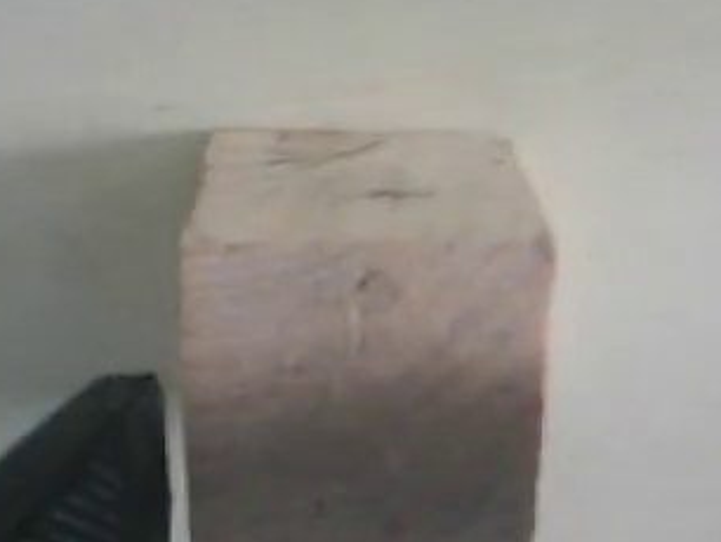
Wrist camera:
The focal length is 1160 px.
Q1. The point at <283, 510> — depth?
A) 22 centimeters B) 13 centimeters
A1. B)

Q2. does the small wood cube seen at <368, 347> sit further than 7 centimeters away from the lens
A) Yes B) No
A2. A)

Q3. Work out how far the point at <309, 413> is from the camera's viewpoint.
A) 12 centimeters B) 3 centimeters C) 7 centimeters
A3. A)

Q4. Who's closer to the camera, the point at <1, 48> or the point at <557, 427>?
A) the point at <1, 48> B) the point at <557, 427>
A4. A)

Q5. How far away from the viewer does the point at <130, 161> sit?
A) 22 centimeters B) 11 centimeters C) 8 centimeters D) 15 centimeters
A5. D)

